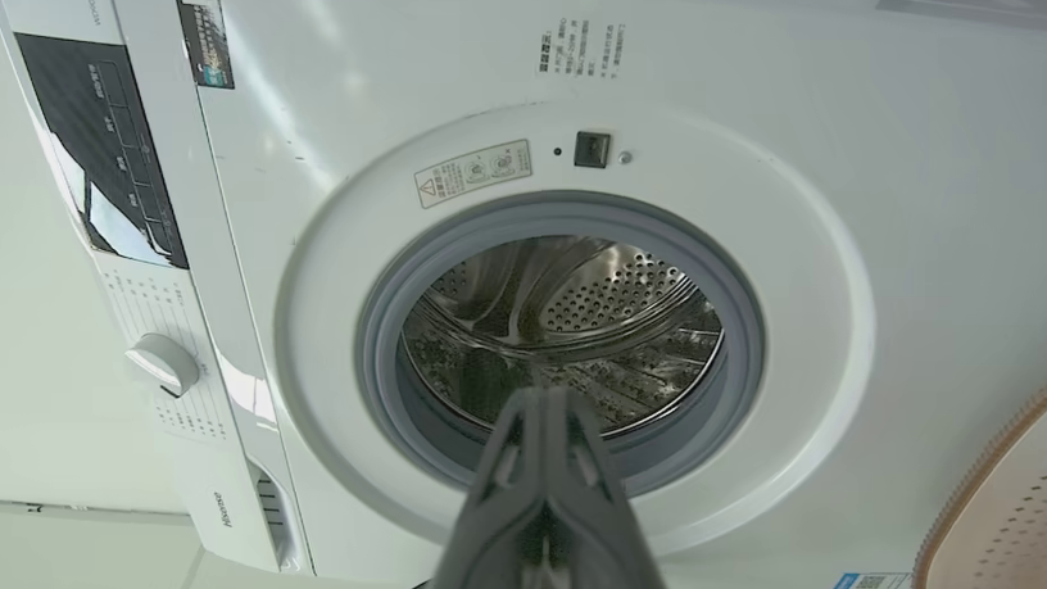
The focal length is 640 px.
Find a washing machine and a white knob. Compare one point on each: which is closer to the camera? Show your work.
Washing machine: pixel (783, 190), depth ≈ 42.8 cm
White knob: pixel (162, 361), depth ≈ 51.1 cm
Depths: 42.8 < 51.1
Answer: washing machine
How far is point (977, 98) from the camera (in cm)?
37.2
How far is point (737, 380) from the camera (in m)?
0.537
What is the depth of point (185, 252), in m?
0.453
